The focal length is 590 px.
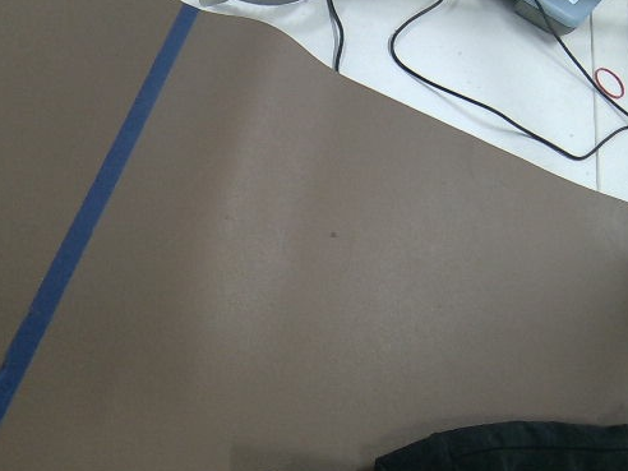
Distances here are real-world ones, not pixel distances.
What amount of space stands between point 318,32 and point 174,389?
0.396m

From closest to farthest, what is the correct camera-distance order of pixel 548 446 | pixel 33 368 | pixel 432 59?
pixel 33 368 < pixel 548 446 < pixel 432 59

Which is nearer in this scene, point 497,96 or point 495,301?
point 495,301

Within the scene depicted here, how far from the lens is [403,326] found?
318mm

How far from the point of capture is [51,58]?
313 mm

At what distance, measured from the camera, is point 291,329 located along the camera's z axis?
11.53 inches

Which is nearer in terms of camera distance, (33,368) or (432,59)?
(33,368)

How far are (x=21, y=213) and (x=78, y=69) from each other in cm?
9.1

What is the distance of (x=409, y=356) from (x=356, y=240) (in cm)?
7.0

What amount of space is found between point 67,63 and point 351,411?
23.3cm

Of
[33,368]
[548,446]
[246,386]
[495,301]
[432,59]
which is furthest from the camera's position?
[432,59]

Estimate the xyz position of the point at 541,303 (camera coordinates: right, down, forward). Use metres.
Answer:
(0.138, 0.041, 0.362)

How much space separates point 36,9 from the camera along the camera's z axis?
1.062 feet

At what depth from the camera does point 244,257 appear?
0.990ft

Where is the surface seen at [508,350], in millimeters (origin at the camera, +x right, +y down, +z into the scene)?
(110, 65, 336)

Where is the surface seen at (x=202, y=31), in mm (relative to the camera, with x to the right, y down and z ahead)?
(-67, -122, 360)

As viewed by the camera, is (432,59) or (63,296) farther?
(432,59)

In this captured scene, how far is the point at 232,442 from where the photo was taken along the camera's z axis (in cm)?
25.9

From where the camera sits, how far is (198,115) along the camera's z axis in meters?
0.331

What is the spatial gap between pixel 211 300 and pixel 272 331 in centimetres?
3.3

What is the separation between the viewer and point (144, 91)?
1.067ft

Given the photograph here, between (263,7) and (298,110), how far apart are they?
223 millimetres

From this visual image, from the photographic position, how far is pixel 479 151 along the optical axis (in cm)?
40.2
